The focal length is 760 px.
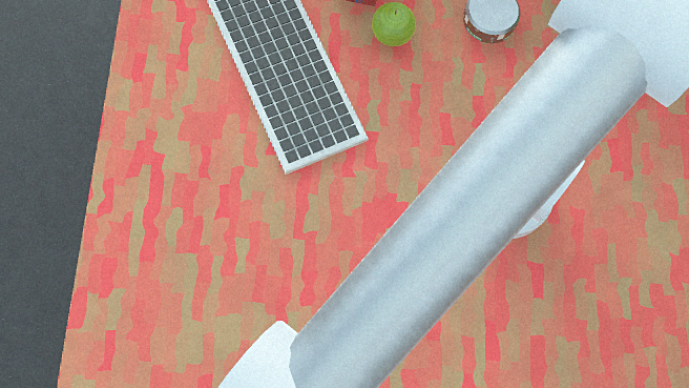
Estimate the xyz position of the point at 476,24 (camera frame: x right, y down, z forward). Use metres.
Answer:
(0.200, -0.257, 1.144)

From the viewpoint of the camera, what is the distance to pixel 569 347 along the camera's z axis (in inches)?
40.90

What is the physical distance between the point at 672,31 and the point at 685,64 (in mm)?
25

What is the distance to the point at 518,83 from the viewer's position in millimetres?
567

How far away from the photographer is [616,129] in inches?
44.74

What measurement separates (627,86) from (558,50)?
0.06 m

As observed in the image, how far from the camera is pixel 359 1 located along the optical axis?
1.18 metres

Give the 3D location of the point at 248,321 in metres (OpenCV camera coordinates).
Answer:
(-0.129, 0.170, 1.039)

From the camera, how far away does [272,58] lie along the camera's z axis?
44.73 inches

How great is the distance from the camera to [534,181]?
0.55 metres

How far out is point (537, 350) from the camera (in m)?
1.04

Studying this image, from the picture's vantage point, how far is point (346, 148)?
3.638ft

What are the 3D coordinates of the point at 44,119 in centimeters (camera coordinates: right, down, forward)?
(-71.9, -18.0, 187.3)

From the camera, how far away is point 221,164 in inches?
43.43

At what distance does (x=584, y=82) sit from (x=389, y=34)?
0.62 m
